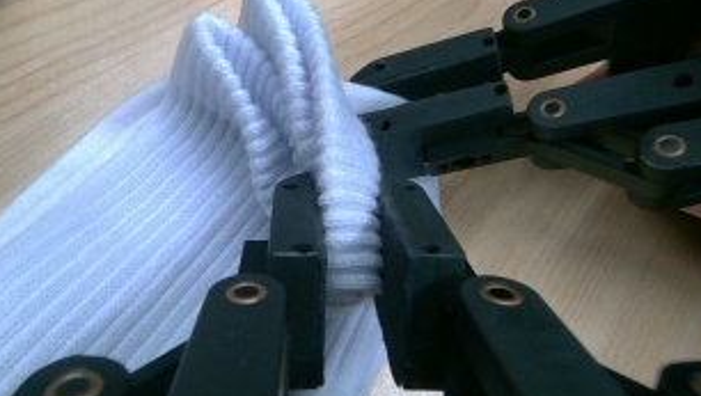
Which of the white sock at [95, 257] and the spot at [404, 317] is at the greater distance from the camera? The white sock at [95, 257]
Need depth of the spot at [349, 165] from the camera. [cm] Approx. 11.6cm
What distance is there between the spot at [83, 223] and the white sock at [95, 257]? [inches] Approx. 0.5in
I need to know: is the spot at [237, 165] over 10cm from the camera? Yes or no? Yes
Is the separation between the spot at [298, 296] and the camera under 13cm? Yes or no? Yes
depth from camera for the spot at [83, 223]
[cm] Approx. 16.0cm
